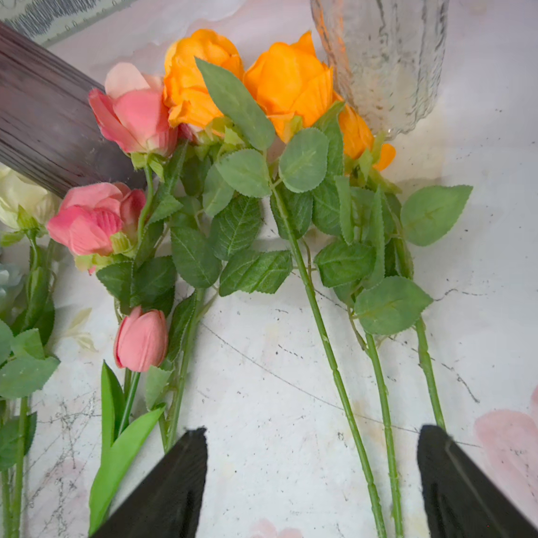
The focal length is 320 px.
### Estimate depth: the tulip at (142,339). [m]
Roughly 0.227 meters.

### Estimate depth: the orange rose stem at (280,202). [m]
Roughly 0.227 meters.

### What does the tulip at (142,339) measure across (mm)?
Roughly 34 millimeters.

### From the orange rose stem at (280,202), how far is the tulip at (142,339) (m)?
Roughly 0.135 meters.

